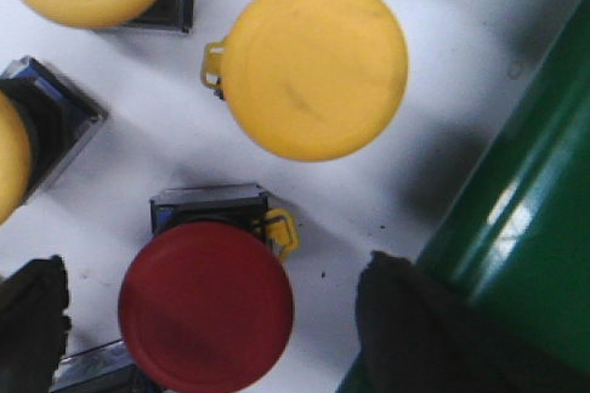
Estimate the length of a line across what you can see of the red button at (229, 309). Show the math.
Real size ≈ 3.8 cm
Endpoints: (119, 309), (293, 309)
Size in pixels = 293 − 119 = 174 px
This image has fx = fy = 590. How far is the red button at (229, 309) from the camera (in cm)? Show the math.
Depth = focal length × real size / size in pixels = 590 × 3.8 / 174 = 12.9 cm
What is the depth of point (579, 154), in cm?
12.6
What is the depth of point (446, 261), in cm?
13.5
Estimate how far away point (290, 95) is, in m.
0.121
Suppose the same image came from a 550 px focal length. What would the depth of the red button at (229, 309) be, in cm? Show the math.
Depth = focal length × real size / size in pixels = 550 × 3.8 / 174 = 12.0 cm
